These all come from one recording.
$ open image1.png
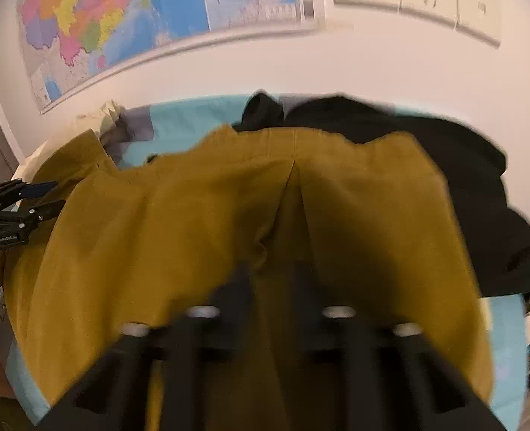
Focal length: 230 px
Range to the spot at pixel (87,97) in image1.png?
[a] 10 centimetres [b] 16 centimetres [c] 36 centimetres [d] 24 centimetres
[c]
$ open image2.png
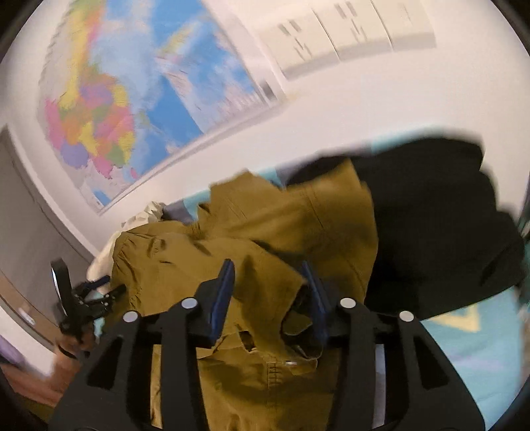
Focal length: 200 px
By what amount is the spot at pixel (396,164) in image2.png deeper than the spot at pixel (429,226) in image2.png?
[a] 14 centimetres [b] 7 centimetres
[b]
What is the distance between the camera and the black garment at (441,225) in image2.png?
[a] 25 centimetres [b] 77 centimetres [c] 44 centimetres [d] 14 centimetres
[d]
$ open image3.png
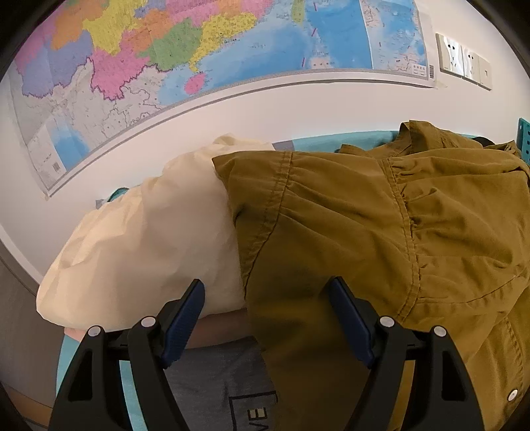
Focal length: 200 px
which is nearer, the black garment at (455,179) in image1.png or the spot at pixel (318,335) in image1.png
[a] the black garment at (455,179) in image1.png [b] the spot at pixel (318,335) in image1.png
[b]
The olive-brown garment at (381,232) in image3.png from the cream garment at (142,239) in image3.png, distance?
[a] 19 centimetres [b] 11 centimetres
[a]
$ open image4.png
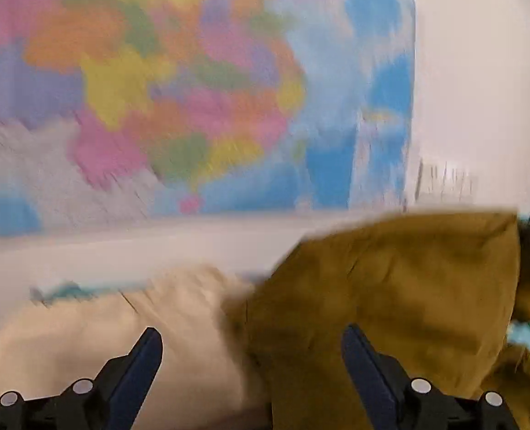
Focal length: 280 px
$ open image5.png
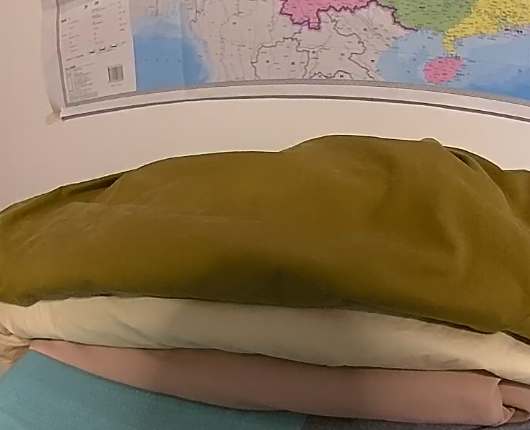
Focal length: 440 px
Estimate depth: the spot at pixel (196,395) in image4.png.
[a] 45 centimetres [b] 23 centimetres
[b]
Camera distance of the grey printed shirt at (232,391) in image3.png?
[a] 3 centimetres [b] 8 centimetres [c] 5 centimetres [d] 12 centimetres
[d]
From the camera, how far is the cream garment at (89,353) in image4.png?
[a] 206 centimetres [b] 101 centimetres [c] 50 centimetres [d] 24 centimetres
[d]
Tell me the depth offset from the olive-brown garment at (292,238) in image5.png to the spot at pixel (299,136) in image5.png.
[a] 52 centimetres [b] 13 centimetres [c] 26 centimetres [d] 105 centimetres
[c]
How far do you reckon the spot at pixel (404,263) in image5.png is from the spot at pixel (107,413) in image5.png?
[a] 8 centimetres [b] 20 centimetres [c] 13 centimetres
[b]
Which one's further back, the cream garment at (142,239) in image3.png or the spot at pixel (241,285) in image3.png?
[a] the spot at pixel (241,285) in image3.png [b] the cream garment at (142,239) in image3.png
[b]
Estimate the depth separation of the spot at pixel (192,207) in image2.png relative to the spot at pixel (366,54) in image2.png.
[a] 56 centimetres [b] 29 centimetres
[b]
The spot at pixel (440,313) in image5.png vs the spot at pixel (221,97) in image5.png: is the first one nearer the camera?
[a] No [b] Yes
[b]
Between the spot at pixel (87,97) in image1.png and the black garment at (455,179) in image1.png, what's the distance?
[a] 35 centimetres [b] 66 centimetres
[b]
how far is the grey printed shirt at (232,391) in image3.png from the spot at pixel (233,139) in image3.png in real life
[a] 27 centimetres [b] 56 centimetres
[a]
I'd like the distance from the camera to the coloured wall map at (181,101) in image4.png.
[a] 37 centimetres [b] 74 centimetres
[a]
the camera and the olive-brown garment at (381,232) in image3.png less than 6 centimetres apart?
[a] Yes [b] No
[b]
